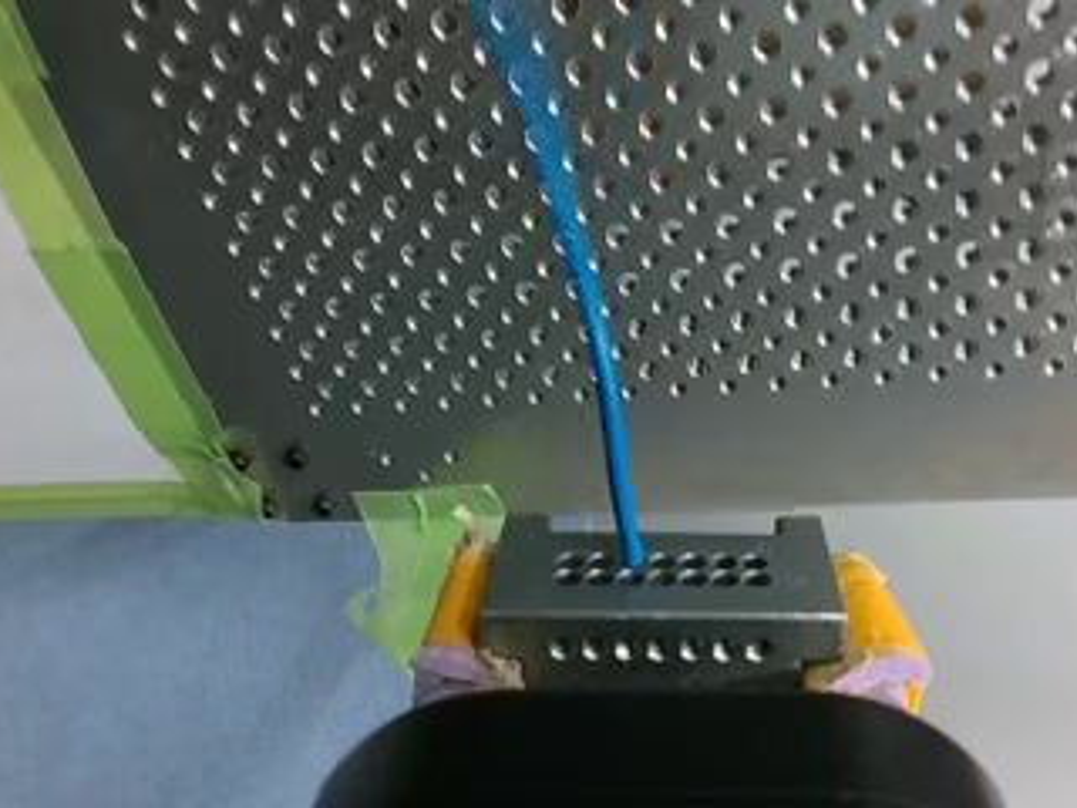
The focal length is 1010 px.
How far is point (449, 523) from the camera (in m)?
0.48
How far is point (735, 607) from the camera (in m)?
0.12
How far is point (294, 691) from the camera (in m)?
0.64
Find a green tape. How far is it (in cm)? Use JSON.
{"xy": [422, 523], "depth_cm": 47.8}
